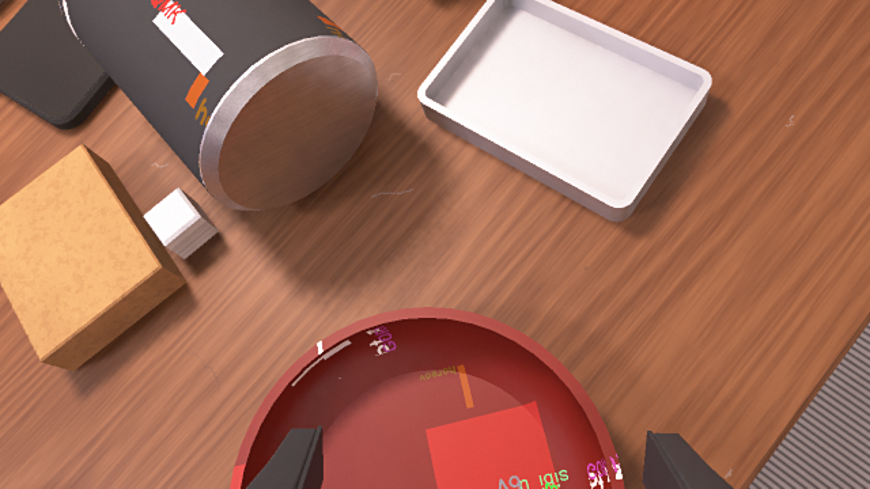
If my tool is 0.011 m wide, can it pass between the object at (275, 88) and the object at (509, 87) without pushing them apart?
Yes.
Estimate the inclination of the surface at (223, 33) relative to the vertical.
86°.
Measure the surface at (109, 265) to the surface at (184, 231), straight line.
0.030 m.
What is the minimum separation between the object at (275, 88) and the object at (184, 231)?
0.014 m.
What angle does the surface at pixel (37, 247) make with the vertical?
90°.
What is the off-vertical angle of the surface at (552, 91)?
90°.
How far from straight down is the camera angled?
23°.
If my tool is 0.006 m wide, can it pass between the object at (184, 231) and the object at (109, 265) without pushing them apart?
No.
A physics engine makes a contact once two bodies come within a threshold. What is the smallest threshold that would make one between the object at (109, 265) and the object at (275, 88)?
0.030 m.
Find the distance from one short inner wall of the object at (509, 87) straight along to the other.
0.088 m.
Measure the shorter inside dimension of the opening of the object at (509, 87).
0.058 m.
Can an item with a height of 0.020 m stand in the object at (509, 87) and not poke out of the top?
No.
